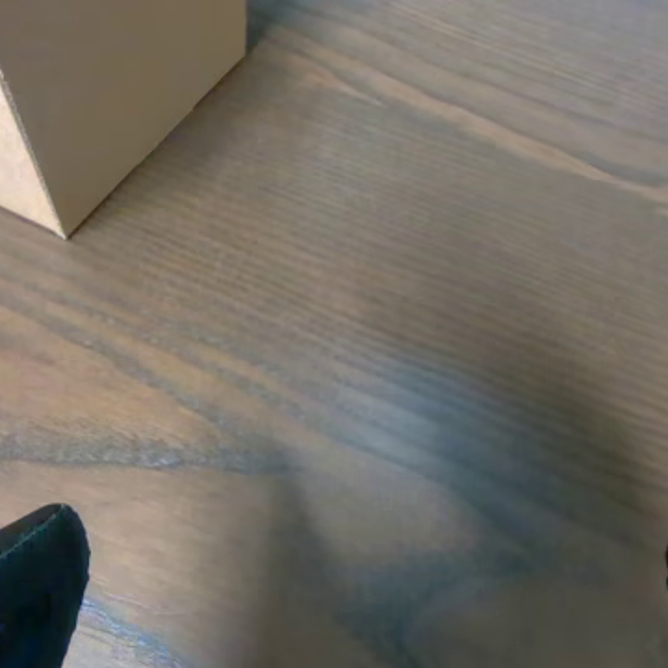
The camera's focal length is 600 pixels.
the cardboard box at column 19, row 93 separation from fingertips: 6 inches.
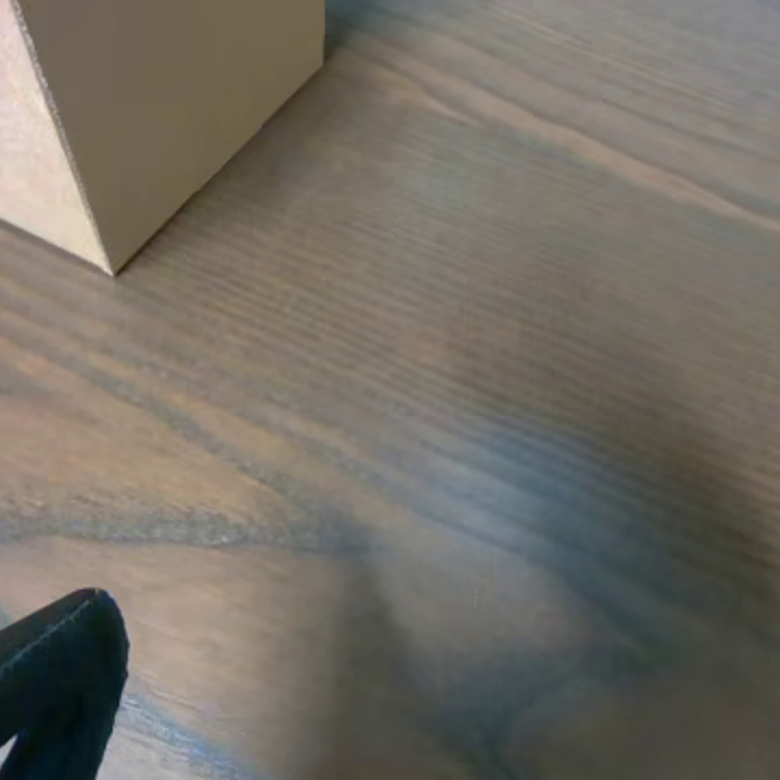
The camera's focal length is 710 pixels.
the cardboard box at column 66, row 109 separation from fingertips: 6 inches.
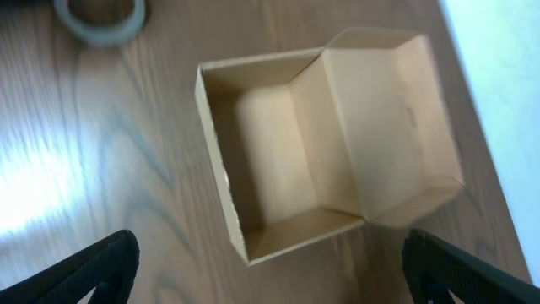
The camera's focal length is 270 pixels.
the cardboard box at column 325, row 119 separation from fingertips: 10 inches.
